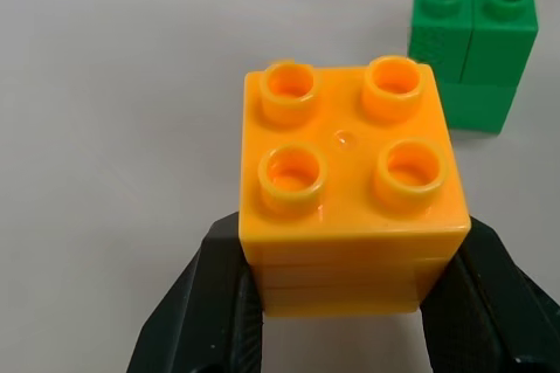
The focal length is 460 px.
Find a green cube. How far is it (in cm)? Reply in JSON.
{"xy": [441, 14], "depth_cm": 12.5}
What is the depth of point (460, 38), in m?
0.12
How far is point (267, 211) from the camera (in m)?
0.07
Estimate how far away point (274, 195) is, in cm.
6.5
